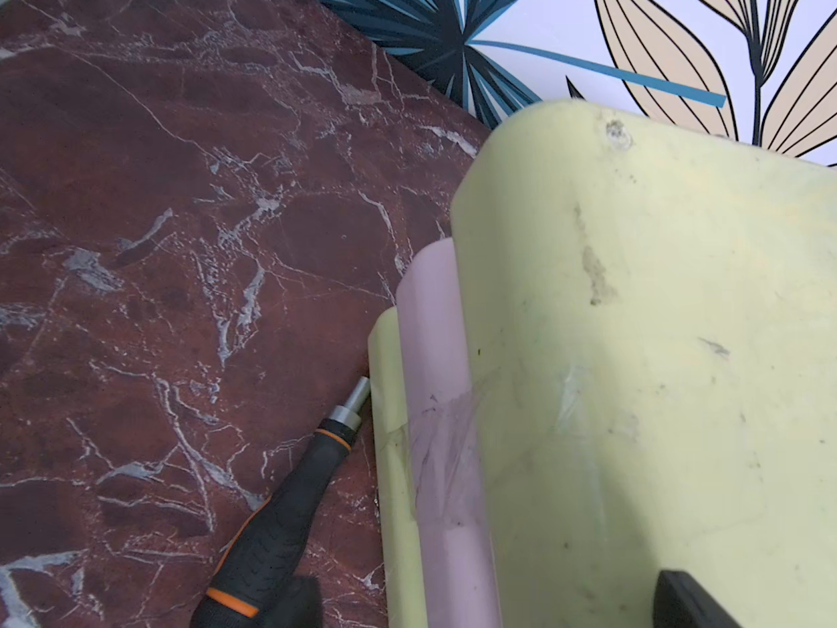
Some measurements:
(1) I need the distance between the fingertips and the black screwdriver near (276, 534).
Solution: roughly 0.188 m
